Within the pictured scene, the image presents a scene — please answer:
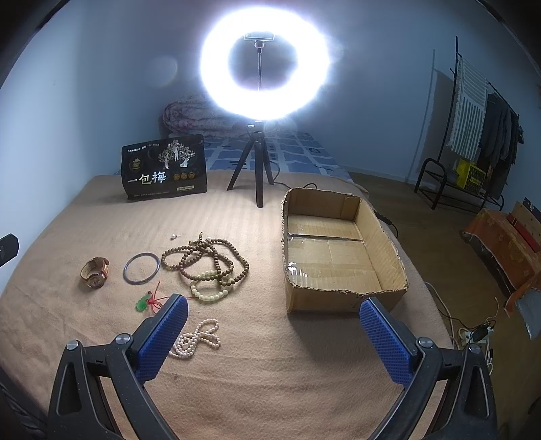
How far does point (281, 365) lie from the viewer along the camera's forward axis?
0.685ft

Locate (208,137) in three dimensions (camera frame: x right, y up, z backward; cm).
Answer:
(-38.9, 58.8, -111.9)

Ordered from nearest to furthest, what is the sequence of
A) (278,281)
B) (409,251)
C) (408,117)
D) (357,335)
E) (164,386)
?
(164,386) < (357,335) < (278,281) < (409,251) < (408,117)

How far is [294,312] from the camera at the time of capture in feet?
0.885

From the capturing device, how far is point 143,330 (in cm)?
7.0

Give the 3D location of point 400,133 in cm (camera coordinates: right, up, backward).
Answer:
(123.1, 97.4, -154.1)

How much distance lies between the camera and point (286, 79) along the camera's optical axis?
13.80 inches

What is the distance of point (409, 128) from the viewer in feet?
4.894

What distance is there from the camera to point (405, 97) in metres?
1.302

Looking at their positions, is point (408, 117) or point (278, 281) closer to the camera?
point (278, 281)

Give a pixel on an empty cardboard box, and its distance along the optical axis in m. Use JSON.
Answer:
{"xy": [341, 249], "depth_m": 0.372}

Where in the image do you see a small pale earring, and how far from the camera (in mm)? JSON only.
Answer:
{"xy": [175, 236], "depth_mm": 371}

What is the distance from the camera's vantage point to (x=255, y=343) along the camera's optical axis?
0.752ft

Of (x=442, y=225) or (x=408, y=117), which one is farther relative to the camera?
(x=408, y=117)

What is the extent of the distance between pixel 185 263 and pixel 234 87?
0.386 metres

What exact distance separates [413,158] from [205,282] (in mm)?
2249

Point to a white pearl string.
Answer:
(197, 337)

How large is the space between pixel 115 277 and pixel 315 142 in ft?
4.229

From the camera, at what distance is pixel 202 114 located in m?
1.029

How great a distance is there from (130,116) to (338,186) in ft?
3.304

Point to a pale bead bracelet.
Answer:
(207,290)

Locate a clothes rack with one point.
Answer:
(473, 135)

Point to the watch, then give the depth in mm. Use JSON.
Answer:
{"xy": [95, 272], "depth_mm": 270}
